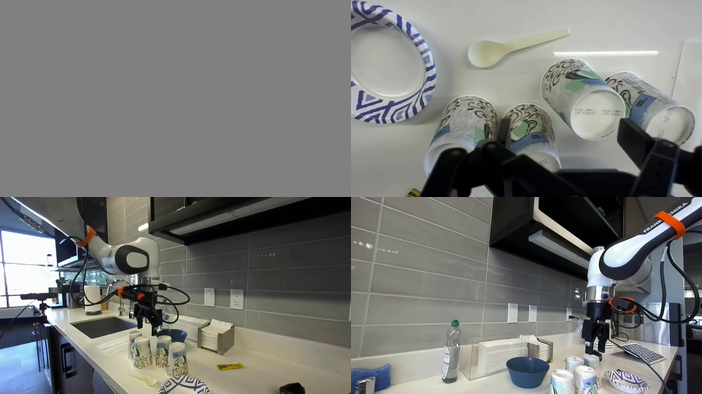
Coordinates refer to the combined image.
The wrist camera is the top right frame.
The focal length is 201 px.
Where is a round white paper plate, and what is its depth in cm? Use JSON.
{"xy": [429, 63], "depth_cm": 25.4}
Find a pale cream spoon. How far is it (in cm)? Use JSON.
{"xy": [515, 46], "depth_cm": 28.5}
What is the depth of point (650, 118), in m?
0.220
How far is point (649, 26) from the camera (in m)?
0.295
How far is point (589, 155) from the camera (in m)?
0.371
